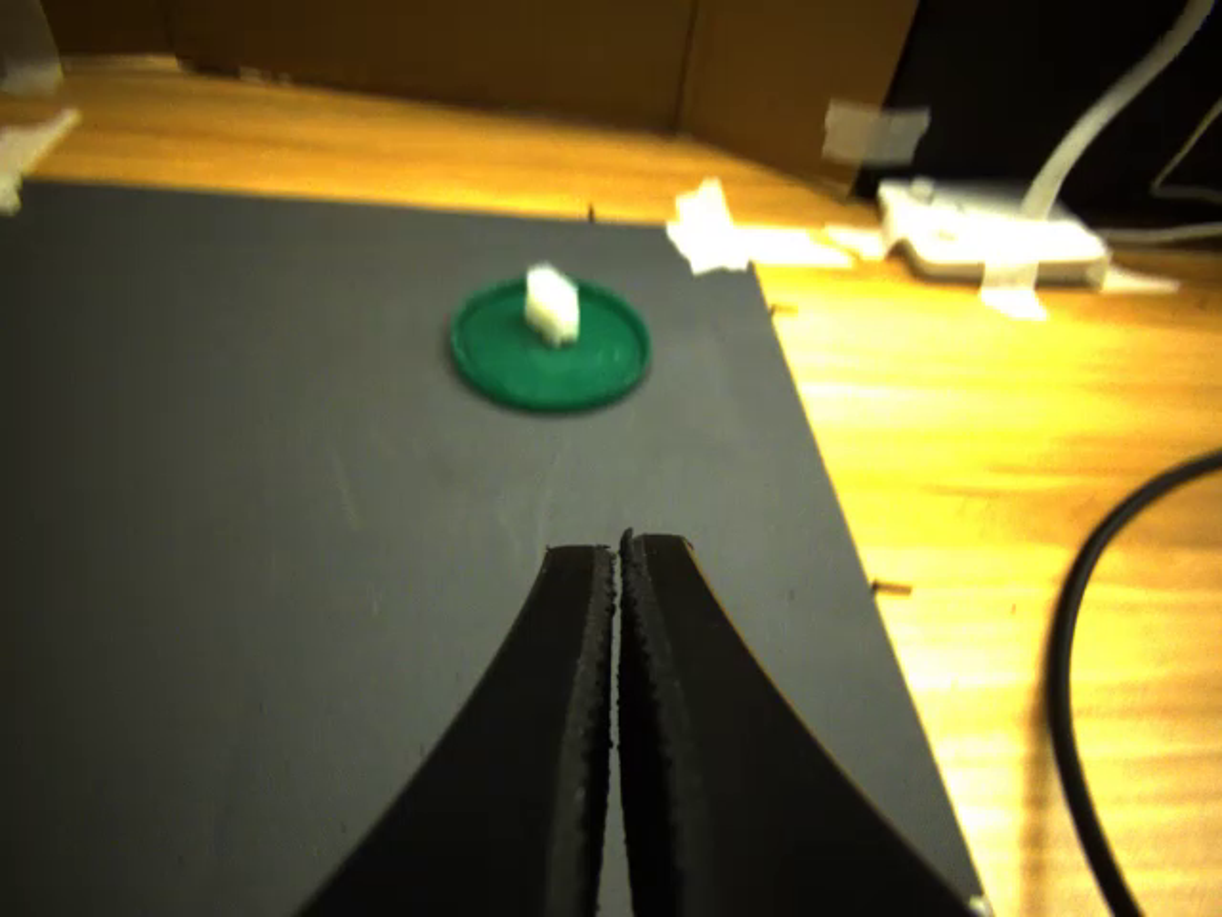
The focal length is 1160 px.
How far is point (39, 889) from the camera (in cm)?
26.3
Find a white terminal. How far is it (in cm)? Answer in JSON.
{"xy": [554, 314], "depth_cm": 44.9}
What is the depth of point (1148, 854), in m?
0.31
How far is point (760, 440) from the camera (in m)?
0.42
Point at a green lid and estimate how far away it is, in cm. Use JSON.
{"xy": [503, 354], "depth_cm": 44.6}
